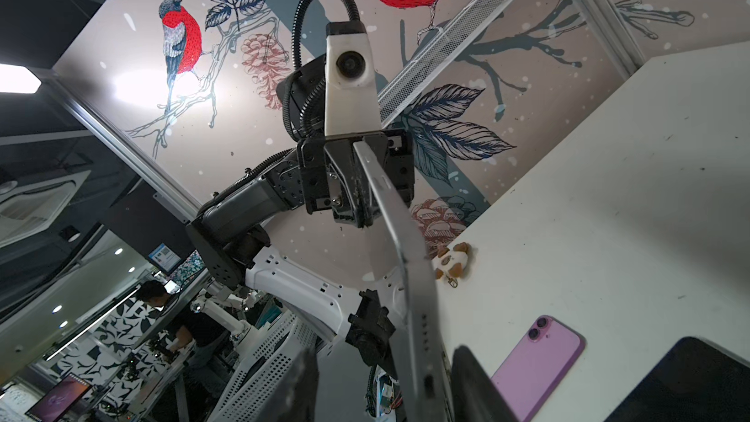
Q: As the wrist camera sees it, which direction, left or right, takes the gripper away from contact with the phone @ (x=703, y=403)?
A: left
Q: Suppose a half-photo thumbnail must include the phone. Which half, right or left, should it show?
A: right
